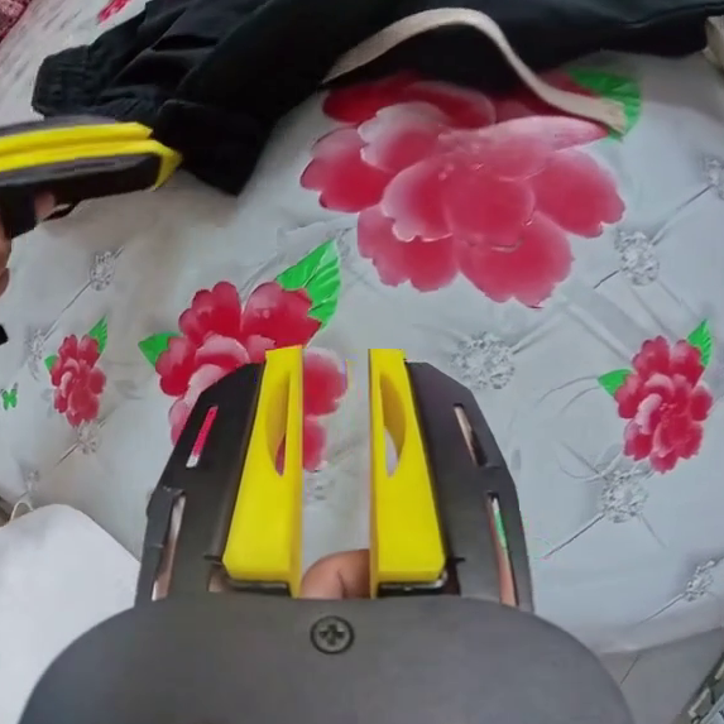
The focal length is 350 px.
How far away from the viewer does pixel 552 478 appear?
16.3 cm

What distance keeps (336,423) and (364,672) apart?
14.6 cm

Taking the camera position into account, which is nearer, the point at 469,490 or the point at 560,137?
the point at 469,490

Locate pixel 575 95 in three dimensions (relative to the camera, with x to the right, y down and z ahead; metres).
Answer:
(0.137, -0.162, 0.160)

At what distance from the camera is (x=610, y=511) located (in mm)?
155

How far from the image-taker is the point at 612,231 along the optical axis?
159mm

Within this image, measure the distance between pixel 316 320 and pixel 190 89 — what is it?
0.525 ft

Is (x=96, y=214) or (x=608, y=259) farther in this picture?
(x=96, y=214)

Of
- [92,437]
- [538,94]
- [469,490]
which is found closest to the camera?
[469,490]

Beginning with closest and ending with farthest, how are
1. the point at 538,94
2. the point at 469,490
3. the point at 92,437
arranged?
1. the point at 469,490
2. the point at 538,94
3. the point at 92,437

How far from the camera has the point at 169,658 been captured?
3.7 cm

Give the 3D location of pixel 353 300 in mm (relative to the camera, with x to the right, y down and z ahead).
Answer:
(-4, -32, 183)

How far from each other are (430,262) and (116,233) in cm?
22.5

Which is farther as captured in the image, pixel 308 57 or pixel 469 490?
pixel 308 57

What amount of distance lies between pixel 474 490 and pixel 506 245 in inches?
5.50

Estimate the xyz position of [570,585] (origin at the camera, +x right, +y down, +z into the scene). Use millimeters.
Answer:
(119, 122, 155)

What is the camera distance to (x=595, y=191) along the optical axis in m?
0.16

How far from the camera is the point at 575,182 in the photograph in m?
0.16

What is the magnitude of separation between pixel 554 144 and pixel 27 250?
17.48 inches

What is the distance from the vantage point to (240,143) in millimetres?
178

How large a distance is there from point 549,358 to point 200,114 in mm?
230

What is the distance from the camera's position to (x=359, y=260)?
0.18 m

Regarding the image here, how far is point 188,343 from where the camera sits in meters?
0.20
